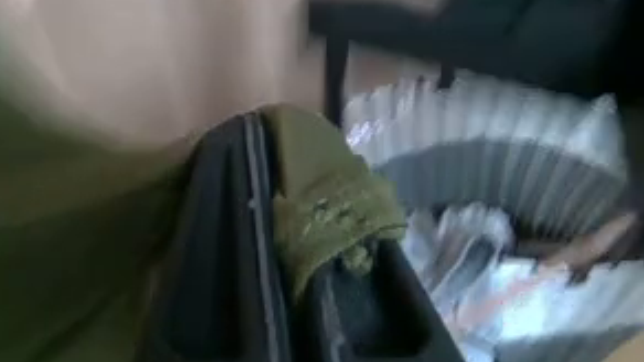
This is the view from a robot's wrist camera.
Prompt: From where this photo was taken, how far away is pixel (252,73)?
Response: 101.0 centimeters

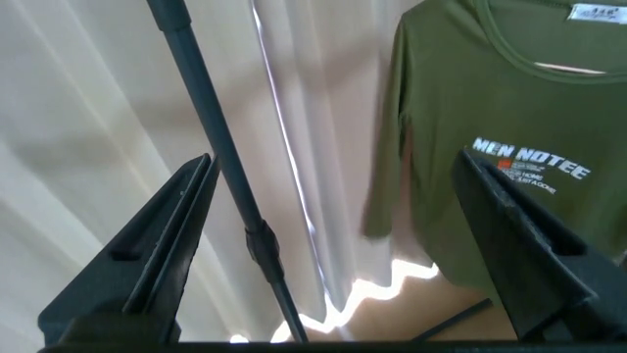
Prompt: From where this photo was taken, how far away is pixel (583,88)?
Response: 36.3 centimeters

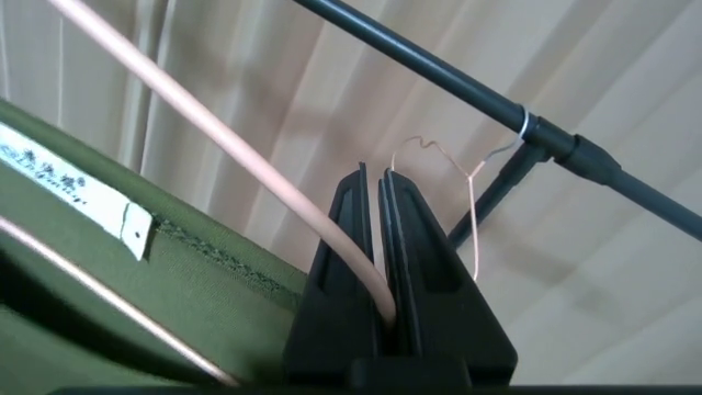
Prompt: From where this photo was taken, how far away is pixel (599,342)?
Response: 75.3 centimeters

